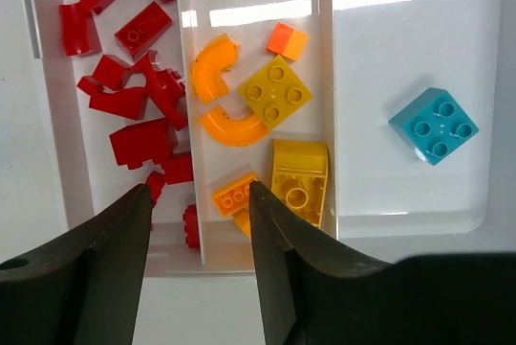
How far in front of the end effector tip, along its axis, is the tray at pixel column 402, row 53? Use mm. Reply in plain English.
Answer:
Along where the gripper points, the separation between its tips and the tray at pixel column 402, row 53 is 102 mm.
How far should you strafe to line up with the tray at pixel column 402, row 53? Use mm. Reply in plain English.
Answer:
The off-center distance of the tray at pixel column 402, row 53 from the gripper centerline is 119 mm right.
